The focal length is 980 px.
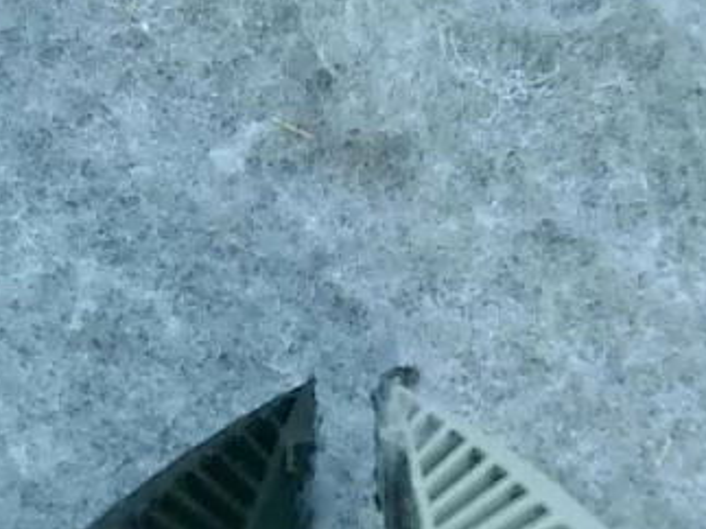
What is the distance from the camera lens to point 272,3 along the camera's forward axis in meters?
0.138

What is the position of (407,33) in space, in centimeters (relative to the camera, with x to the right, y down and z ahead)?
(0.7, -3.2, 13.5)

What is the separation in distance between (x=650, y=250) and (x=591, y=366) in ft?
0.056

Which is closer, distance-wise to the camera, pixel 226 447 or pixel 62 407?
pixel 226 447

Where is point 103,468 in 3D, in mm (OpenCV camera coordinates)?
(-34, 28, 136)

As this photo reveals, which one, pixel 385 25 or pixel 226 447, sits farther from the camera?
pixel 385 25

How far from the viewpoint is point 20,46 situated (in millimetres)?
141

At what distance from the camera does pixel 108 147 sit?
0.139m

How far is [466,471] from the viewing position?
11.1 cm

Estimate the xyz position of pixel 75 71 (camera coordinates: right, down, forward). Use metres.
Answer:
(-0.039, -0.027, 0.140)

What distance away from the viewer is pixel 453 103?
0.134 m

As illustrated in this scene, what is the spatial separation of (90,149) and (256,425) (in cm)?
4.8

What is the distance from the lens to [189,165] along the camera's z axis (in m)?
0.137

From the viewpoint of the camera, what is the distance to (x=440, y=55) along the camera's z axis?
0.443ft

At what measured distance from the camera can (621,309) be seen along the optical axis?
0.131 m

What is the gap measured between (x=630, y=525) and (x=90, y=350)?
0.077 metres

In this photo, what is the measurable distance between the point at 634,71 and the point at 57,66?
80mm

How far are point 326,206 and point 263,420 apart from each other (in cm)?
3.2

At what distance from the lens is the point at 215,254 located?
5.37 inches
